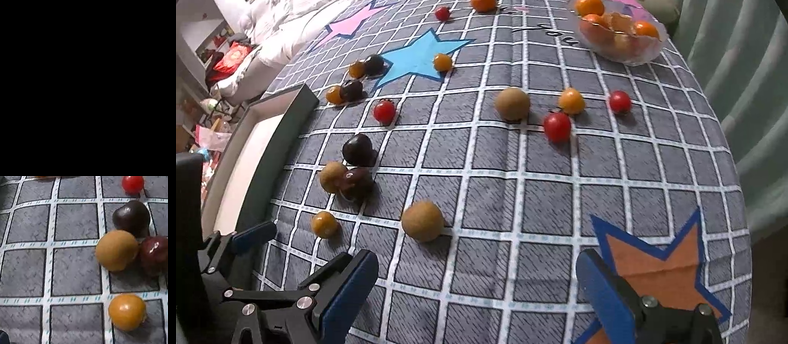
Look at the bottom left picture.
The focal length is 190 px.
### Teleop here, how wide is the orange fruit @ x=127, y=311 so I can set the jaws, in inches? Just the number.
0.9

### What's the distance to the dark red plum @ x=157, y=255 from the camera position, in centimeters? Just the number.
11.3

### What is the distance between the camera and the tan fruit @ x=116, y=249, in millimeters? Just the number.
114

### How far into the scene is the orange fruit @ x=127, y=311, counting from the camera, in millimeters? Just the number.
104

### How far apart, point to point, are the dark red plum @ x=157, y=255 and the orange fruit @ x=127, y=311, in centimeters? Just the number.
4.0

